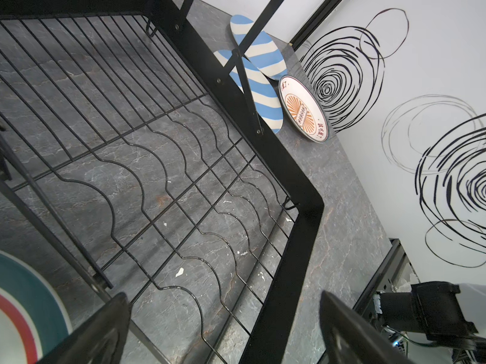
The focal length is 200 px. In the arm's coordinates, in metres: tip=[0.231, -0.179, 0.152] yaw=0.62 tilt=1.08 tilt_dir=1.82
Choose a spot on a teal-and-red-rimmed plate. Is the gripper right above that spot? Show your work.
Teal-and-red-rimmed plate: at (1, 315)
Where the gripper would land: (143, 300)
Gap right in the picture ≈ -0.098 m
Gap up in the picture ≈ -0.009 m
Picture right, in the arm's axes = (cos(yaw), sin(yaw)) = (cos(0.62), sin(0.62)) = (0.814, 0.581)
Picture up, in the arm's axes = (-sin(yaw), cos(yaw)) = (-0.581, 0.814)
Move = gap right * picture right + gap up * picture up = -0.098 * (0.814, 0.581) + (-0.009) * (-0.581, 0.814) = (-0.075, -0.064) m
New position = tip + move = (0.231, -0.179) + (-0.075, -0.064) = (0.156, -0.243) m
Distance to move = sqrt((-0.075)^2 + (-0.064)^2) = 0.099 m
Lined up (within 0.02 m)? 0.099 >= 0.02, so no
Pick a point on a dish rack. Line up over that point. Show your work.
Dish rack: at (115, 134)
Where the gripper would land: (143, 300)
Gap right in the picture ≈ -0.064 m
Gap up in the picture ≈ 0.160 m
Picture right, in the arm's axes = (cos(yaw), sin(yaw)) = (cos(0.62), sin(0.62)) = (0.814, 0.581)
Picture up, in the arm's axes = (-sin(yaw), cos(yaw)) = (-0.581, 0.814)
Move = gap right * picture right + gap up * picture up = -0.064 * (0.814, 0.581) + 0.160 * (-0.581, 0.814) = (-0.145, 0.093) m
New position = tip + move = (0.231, -0.179) + (-0.145, 0.093) = (0.086, -0.086) m
Distance to move = sqrt((-0.145)^2 + 0.093^2) = 0.172 m
Lined up before moving (within 0.02 m)? 0.172 >= 0.02, so no
